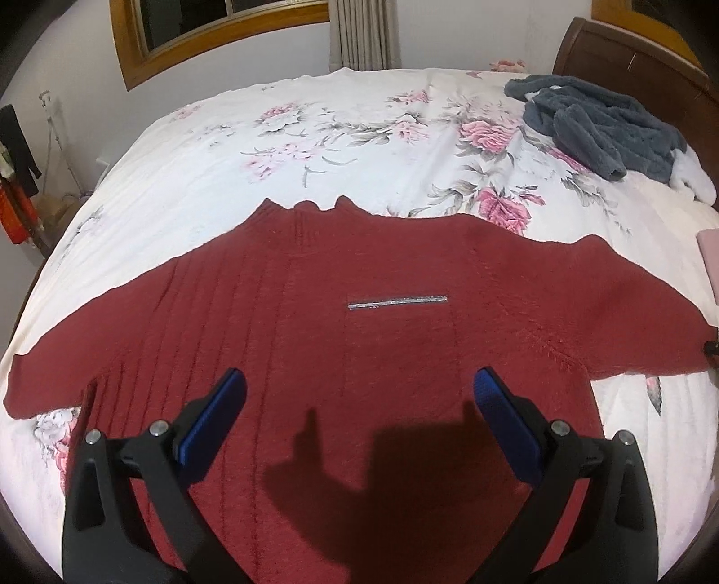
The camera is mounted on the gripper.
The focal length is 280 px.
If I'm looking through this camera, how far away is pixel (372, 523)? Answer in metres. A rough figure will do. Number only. 0.13
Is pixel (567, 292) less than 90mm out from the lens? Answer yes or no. no
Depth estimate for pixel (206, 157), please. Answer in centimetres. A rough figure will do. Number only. 50
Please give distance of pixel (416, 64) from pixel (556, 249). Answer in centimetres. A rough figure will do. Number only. 161
